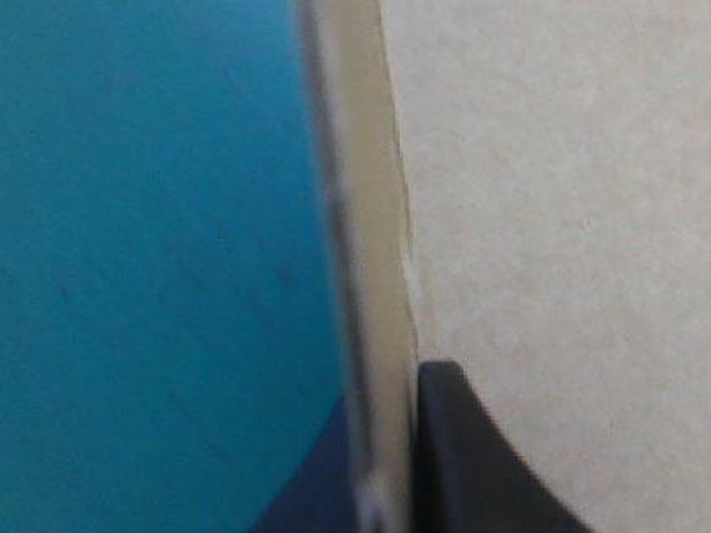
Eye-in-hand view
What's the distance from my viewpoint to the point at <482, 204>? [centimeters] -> approximately 25 centimeters
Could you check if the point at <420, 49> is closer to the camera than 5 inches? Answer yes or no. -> no
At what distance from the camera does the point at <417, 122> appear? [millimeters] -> approximately 248 millimeters
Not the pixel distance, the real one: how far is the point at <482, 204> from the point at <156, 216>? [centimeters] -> approximately 11 centimeters
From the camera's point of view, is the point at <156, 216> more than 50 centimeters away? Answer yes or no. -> no
